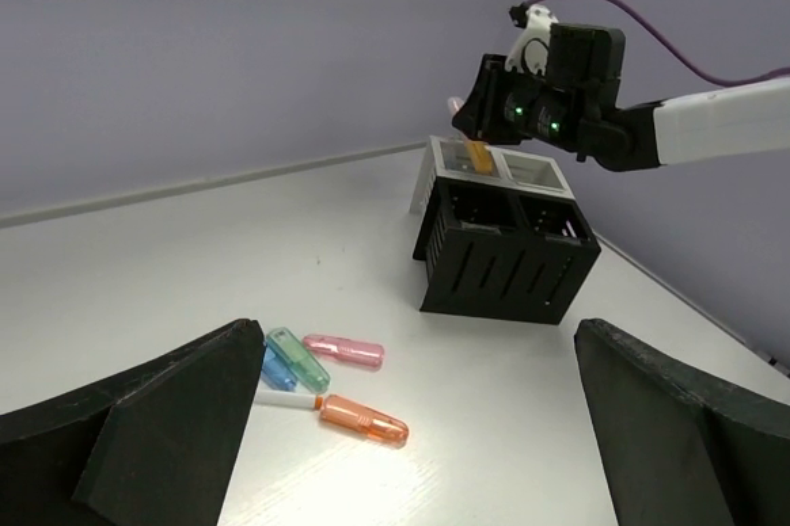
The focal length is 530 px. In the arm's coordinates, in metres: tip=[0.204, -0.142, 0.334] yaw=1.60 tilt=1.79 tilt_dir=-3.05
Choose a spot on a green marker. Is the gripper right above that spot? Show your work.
Green marker: at (281, 340)
Spot straight below the gripper: below the picture
Offset right in the picture ≈ -0.076 m
Offset up in the picture ≈ 0.274 m
Picture right, in the arm's axes = (cos(yaw), sin(yaw)) = (cos(1.60), sin(1.60)) = (-0.029, 1.000)
Picture up, in the arm's axes = (-sin(yaw), cos(yaw)) = (-1.000, -0.029)
Move = offset right × picture right + offset up × picture up = -0.076 × (-0.029, 1.000) + 0.274 × (-1.000, -0.029) = (-0.272, -0.084) m
New position = tip + move = (0.204, -0.142) + (-0.272, -0.084) = (-0.068, -0.226) m
Distance to move = √((-0.272)² + (-0.084)²) = 0.285 m
Lined up (within 0.02 m)? 0.285 ≥ 0.02, so no
